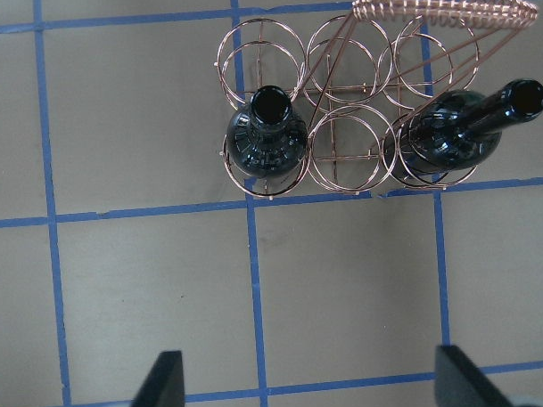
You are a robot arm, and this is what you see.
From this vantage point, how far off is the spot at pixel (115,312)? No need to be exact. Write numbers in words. Five hundred fifteen millimetres
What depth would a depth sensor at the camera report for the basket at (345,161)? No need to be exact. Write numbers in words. Five hundred seventeen millimetres
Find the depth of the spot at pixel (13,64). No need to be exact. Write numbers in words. Five hundred seven millimetres
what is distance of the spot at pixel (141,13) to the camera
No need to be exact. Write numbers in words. Five hundred ten millimetres
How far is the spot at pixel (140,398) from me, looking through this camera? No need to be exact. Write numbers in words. One hundred thirteen millimetres
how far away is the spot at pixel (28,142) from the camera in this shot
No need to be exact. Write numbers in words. Five hundred nine millimetres
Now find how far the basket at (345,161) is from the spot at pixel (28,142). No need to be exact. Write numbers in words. Three hundred ninety-three millimetres
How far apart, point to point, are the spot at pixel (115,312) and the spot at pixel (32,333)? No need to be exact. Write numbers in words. One hundred five millimetres
